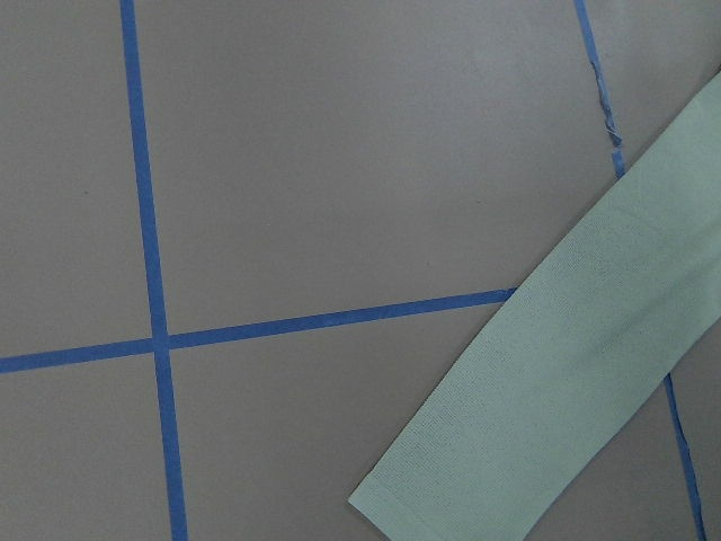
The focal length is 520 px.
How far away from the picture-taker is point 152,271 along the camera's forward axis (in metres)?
0.372

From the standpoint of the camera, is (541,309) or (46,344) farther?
(541,309)

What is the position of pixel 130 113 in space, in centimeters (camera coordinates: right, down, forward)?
(-17.1, -11.8, 38.7)

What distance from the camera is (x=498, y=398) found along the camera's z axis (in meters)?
0.409

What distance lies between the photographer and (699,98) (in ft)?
1.658

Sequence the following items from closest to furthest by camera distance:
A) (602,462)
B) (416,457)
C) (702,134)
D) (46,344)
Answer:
1. (46,344)
2. (416,457)
3. (602,462)
4. (702,134)

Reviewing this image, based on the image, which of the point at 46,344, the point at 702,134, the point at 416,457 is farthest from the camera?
the point at 702,134

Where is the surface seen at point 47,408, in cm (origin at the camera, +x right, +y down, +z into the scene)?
(-20.6, 8.9, 34.4)

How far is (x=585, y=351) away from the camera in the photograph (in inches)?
16.97

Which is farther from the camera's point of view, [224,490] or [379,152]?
[379,152]

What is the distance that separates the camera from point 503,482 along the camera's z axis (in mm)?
399

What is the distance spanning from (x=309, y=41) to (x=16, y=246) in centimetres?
26.7

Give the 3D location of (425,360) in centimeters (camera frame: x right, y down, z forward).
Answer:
(4.9, 6.7, 40.4)

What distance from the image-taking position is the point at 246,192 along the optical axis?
1.297 feet

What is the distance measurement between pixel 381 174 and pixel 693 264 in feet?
0.964

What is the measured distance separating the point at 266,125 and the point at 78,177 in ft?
0.460

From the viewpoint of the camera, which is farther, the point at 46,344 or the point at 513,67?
the point at 513,67

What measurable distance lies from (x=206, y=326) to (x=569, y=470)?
30.0cm

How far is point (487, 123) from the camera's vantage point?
450 mm

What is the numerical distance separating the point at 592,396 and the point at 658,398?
0.210ft

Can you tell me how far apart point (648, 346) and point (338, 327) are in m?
0.266

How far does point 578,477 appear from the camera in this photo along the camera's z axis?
1.356 feet

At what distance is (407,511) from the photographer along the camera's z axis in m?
0.380
